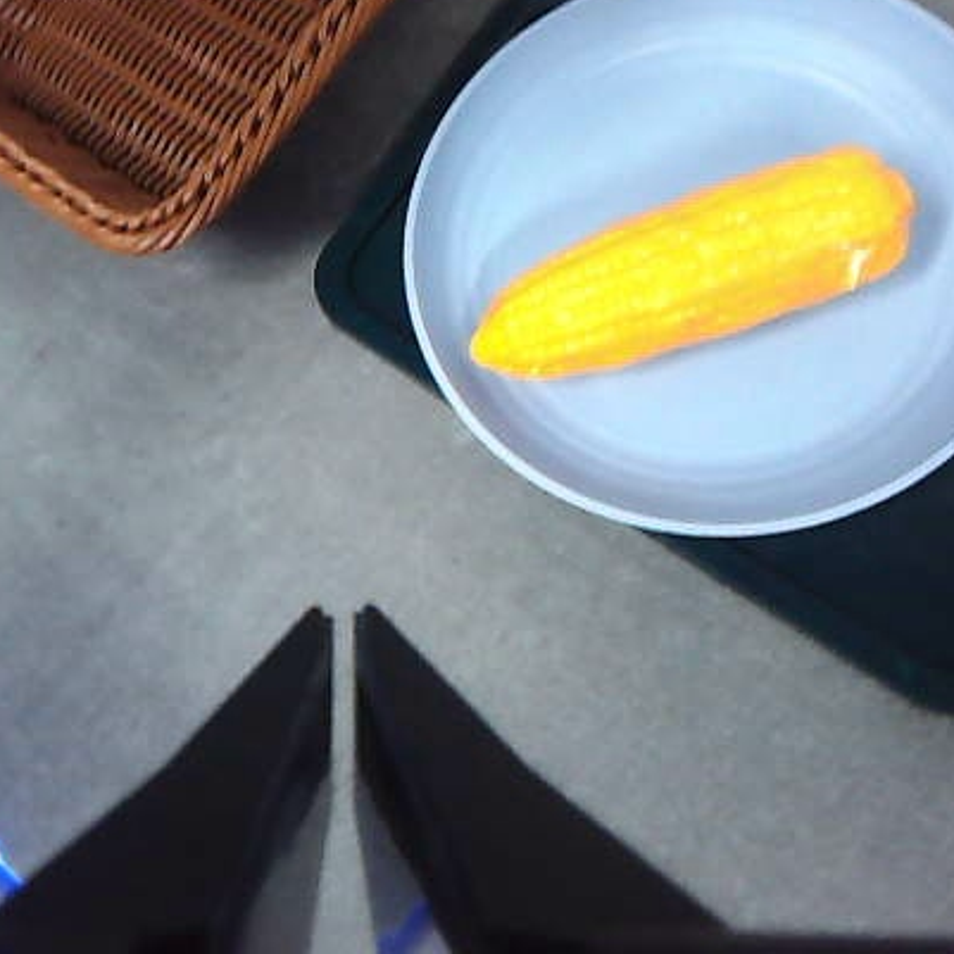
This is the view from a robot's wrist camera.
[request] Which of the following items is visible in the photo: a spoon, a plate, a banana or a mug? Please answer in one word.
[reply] Plate
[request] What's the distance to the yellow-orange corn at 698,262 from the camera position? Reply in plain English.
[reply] The yellow-orange corn at 698,262 sits about 32.6 cm away.
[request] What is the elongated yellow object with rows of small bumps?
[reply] It is an ear of corn.
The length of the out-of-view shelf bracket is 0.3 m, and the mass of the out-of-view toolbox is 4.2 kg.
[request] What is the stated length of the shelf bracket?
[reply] The stated length of the shelf bracket is 0.3 m.
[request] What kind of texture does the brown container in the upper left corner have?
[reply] It has a woven, wicker-like texture.
